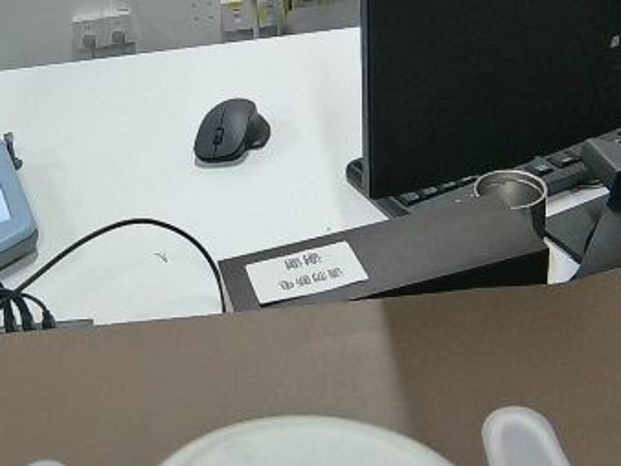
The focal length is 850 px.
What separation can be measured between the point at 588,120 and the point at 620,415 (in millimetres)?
232

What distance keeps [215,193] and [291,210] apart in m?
0.09

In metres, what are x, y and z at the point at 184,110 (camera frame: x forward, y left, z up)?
(0.998, 0.150, 0.146)

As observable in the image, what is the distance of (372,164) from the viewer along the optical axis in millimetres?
550

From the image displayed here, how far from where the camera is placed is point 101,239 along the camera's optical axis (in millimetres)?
797

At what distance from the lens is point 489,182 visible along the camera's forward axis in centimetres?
73.1

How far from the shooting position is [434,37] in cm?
50.9

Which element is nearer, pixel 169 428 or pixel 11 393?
pixel 169 428

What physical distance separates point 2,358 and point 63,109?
1.892 ft

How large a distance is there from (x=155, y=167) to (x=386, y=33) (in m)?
0.46

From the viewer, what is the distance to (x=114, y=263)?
30.21 inches

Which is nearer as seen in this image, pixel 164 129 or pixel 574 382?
pixel 574 382

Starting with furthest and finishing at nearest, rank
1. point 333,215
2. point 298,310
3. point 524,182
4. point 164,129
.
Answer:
1. point 164,129
2. point 333,215
3. point 524,182
4. point 298,310

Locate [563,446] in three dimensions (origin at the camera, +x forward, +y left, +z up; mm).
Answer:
(436, -122, -104)

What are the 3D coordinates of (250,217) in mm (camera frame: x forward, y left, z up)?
(808, 57, 15)

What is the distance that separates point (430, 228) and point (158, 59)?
605 mm

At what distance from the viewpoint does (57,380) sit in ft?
1.64

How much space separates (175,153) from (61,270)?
0.698ft

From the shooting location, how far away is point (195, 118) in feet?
3.22

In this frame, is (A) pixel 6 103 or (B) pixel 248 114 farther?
(A) pixel 6 103

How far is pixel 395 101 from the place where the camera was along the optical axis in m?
0.53

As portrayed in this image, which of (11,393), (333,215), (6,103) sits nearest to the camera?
(11,393)

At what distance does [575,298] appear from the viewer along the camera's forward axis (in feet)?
1.70
